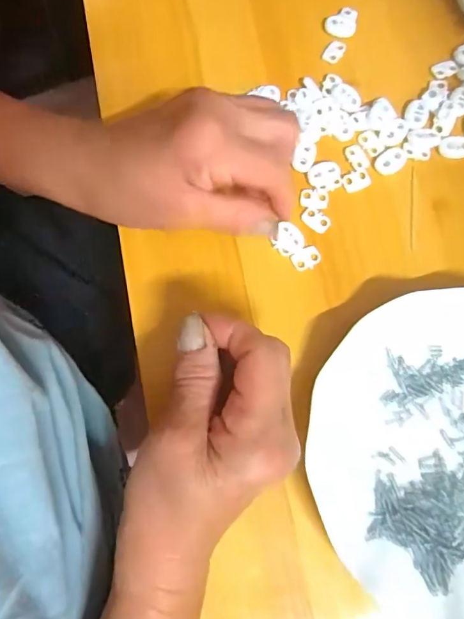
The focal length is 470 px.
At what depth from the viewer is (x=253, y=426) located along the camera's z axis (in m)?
0.211

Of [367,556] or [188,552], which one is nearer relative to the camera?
[188,552]

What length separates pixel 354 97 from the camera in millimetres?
332

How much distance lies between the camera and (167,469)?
0.211 meters

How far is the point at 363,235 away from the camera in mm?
323

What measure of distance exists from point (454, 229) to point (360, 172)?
0.240 ft

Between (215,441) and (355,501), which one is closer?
(215,441)

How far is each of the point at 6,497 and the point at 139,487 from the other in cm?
5.7

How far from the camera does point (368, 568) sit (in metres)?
0.270

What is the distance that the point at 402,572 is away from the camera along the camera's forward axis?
0.273 meters

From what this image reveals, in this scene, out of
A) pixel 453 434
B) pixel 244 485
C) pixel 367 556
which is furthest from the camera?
pixel 453 434

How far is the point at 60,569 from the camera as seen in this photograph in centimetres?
20.9

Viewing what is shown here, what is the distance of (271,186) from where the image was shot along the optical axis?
262 mm

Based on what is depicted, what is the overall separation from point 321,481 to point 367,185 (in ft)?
0.631

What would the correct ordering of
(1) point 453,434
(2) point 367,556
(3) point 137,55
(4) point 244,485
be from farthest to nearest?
(3) point 137,55, (1) point 453,434, (2) point 367,556, (4) point 244,485

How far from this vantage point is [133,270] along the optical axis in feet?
0.978

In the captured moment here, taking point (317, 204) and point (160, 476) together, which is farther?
point (317, 204)

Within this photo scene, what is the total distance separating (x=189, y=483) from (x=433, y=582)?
0.159 metres

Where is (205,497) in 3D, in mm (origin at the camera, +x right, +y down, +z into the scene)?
(-12, 80, 208)

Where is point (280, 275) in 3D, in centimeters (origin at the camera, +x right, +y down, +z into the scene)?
(3.1, -2.3, 31.0)

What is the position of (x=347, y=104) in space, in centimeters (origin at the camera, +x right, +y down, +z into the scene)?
(8.0, -14.4, 33.1)

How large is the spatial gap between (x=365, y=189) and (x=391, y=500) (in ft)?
0.640
